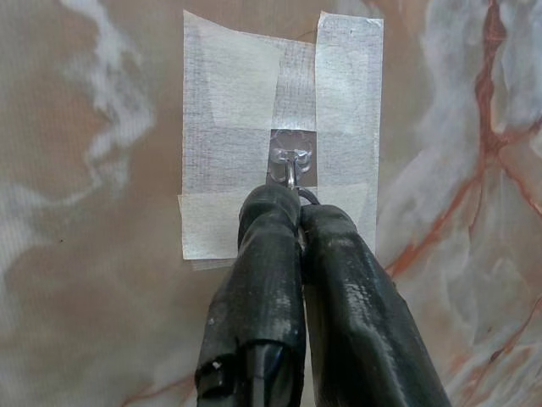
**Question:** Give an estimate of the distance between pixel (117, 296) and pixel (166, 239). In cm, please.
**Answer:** 2.9 centimeters

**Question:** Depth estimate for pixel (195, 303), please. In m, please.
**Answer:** 0.144 meters

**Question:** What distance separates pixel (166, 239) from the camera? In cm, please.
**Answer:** 13.2 centimeters

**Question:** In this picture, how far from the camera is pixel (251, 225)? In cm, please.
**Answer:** 8.4 centimeters

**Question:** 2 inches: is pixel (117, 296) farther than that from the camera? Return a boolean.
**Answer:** true

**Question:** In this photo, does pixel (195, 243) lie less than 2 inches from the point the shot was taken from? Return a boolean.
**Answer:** false

